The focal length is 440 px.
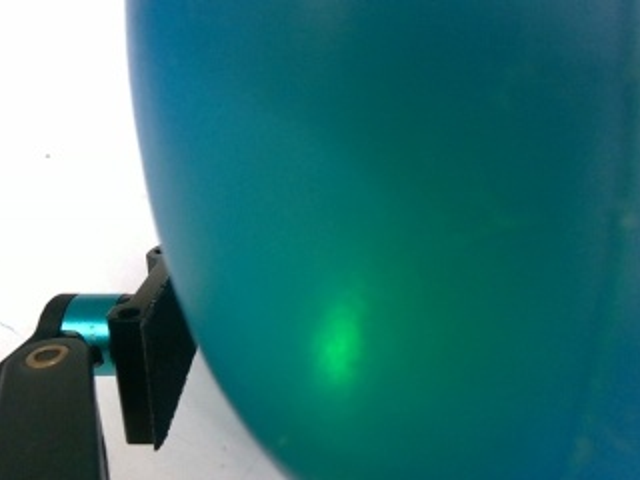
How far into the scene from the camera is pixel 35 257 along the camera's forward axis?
185mm

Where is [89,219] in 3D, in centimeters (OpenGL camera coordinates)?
(-10.9, 1.0, -19.5)

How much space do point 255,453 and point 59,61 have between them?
0.238 m

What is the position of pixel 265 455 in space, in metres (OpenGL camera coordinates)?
(-0.021, -0.081, -0.162)

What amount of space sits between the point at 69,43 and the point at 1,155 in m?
0.086

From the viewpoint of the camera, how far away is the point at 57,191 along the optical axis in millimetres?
201

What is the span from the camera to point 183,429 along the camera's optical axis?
163 mm

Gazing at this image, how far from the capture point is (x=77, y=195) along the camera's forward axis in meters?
0.200

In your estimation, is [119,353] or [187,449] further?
[187,449]

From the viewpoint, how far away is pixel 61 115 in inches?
8.72

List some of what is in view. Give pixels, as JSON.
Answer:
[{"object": "bottle", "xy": [439, 223]}]

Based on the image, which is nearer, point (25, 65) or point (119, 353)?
point (119, 353)

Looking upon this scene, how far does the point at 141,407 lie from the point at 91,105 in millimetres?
202

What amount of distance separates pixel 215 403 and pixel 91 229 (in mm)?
98

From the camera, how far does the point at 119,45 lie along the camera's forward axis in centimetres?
24.8

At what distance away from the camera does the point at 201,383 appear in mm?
172

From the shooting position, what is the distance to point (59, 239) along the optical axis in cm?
19.0
